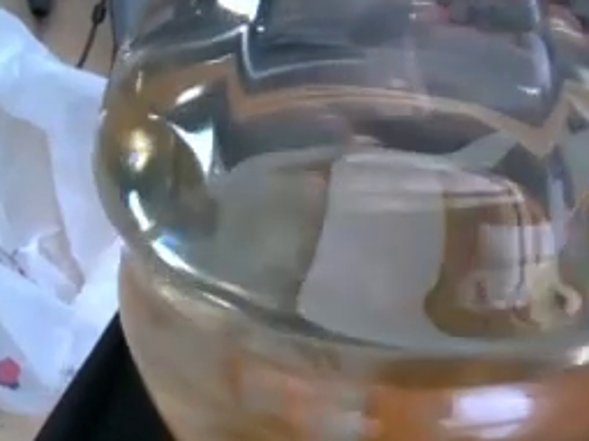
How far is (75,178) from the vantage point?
70.1 centimetres

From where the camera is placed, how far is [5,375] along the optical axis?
47.8 cm

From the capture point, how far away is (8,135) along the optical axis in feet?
2.092

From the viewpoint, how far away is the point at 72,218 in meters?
0.702

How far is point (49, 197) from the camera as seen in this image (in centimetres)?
69.7

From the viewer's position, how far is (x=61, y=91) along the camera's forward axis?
0.625 metres
